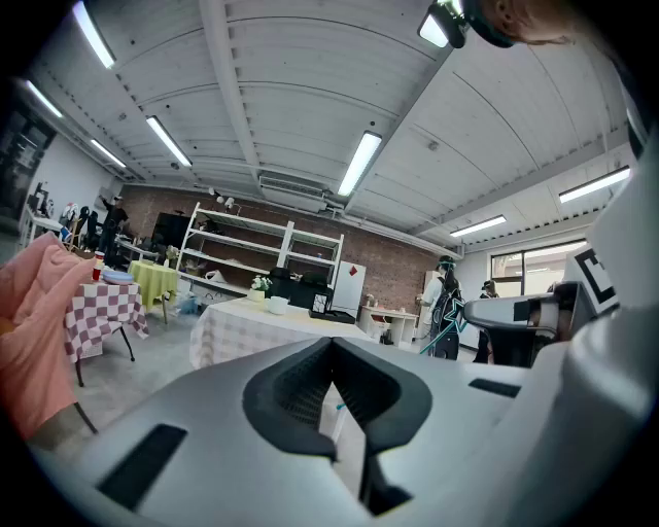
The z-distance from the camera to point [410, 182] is 222 cm.
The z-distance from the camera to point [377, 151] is 163 cm.
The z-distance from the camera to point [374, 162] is 178 cm.
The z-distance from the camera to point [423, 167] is 183 cm.
